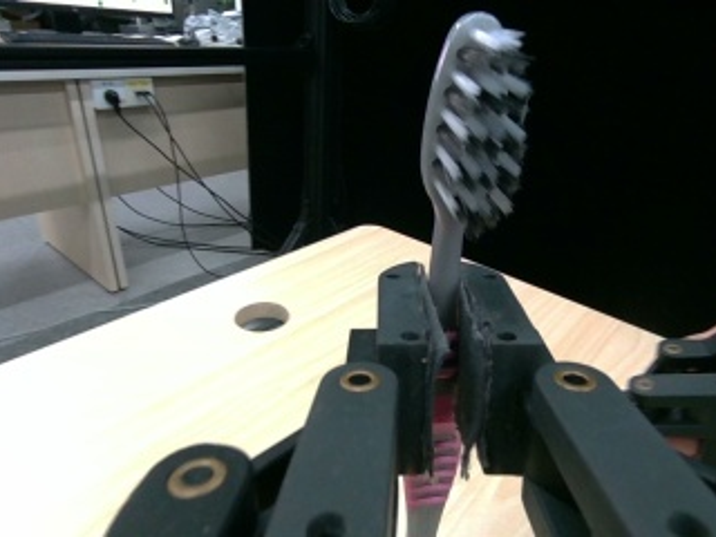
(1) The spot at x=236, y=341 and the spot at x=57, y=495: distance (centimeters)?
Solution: 16.5cm.
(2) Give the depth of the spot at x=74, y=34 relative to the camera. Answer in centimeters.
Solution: 157.2cm.
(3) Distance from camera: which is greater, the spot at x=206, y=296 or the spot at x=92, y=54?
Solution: The spot at x=92, y=54.
